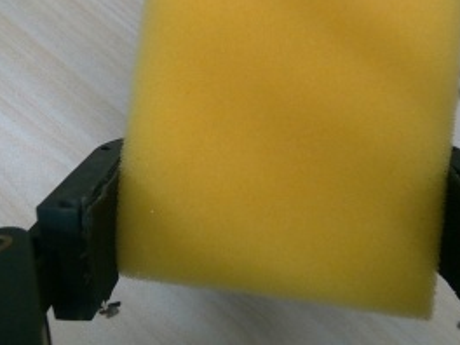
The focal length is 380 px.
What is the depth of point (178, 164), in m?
0.078
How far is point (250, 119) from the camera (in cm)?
7.7
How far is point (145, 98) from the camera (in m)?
0.078
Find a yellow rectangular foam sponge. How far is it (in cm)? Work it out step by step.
Position in the image: (290, 121)
Edges: (134, 86), (452, 123)
Size in the image = sqrt((452 - 134)^2 + (123 - 86)^2) = 320 px
Real size ≈ 6.6 cm
Depth = focal length * real size / size in the image = 380 * 6.6 / 320 = 7.8 cm
